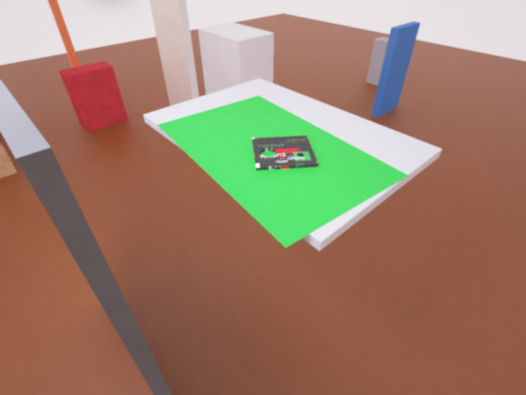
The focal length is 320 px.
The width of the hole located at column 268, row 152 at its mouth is 43 mm.
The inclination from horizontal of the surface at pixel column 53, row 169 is 90 degrees.
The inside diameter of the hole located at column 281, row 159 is 35 mm.
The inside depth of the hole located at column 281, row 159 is 7 mm.
